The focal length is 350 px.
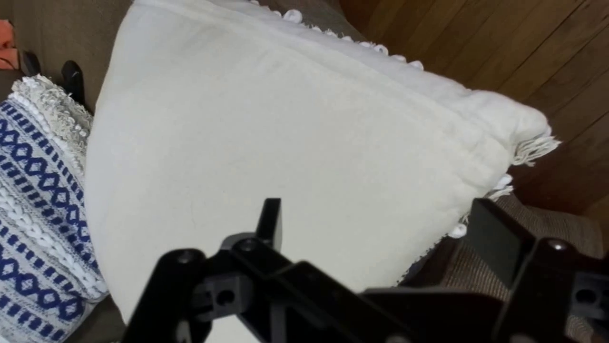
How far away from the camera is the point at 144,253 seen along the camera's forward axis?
0.340 metres

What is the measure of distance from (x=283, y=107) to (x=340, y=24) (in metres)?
0.479

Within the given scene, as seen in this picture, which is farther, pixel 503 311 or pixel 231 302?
pixel 231 302

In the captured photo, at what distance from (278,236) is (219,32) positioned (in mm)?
246

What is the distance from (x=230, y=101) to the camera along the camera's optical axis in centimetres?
30.1

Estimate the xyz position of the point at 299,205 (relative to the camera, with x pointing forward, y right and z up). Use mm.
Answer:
(276, -7, -26)

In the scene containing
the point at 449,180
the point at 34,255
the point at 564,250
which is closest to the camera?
the point at 564,250

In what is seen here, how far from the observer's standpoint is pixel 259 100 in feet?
0.955

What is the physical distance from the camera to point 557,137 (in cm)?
67.7

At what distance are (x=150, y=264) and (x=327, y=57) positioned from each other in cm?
25.2

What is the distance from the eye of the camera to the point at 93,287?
63.0cm

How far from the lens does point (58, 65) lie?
79.1 cm

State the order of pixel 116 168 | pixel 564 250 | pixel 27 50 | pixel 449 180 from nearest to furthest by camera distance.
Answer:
1. pixel 564 250
2. pixel 449 180
3. pixel 116 168
4. pixel 27 50

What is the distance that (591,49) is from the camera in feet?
2.031

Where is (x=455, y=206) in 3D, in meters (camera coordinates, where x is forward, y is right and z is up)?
(0.274, 0.116, -0.026)

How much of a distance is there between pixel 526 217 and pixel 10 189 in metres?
0.887

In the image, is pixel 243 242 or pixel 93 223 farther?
pixel 93 223

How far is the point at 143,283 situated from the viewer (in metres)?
0.342

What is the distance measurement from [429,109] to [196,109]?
0.199 m

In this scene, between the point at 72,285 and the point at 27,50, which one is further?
the point at 27,50

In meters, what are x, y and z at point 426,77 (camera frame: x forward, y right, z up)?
(0.272, 0.093, 0.074)

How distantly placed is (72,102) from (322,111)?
26.38 inches

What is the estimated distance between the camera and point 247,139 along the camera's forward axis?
29.1cm
